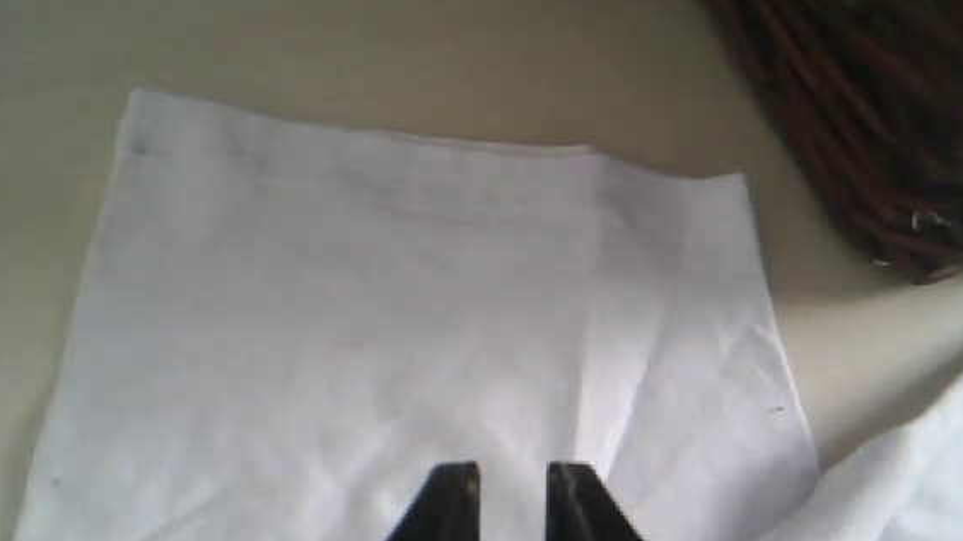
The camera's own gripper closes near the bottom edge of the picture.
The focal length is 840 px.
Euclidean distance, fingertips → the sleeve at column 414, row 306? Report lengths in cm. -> approx 10.4 cm
